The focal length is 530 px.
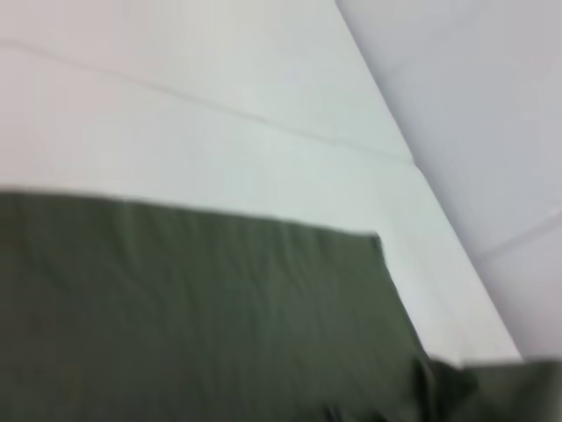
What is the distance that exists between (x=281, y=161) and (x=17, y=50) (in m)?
0.291

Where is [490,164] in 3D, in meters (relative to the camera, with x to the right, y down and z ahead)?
(0.370, -0.085, 0.926)

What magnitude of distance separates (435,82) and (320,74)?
0.273 meters

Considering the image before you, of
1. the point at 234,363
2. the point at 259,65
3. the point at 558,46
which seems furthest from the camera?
the point at 558,46

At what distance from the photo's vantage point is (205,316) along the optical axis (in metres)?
0.393

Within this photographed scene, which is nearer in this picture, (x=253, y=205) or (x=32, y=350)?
(x=32, y=350)

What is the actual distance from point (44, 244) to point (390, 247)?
0.478 meters

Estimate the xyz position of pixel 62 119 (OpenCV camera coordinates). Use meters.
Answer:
(-0.154, -0.069, 0.392)

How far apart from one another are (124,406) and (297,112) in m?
0.472

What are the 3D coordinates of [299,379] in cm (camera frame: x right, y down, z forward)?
(1.9, 13.4, 43.4)

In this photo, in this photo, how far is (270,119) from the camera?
63.0 centimetres

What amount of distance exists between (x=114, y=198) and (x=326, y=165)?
1.133ft

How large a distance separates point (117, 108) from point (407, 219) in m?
0.492

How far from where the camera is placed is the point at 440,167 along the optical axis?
0.978m

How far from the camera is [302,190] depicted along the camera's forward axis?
1.978 feet

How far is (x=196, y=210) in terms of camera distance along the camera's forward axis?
448 mm

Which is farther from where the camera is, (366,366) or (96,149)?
(366,366)

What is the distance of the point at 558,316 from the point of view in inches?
33.94

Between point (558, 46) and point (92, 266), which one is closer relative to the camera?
point (92, 266)

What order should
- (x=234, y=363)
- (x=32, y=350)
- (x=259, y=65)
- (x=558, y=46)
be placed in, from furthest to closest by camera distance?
(x=558, y=46)
(x=259, y=65)
(x=234, y=363)
(x=32, y=350)

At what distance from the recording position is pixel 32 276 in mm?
309

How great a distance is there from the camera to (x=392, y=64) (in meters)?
1.036

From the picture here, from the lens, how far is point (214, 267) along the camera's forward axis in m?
0.428
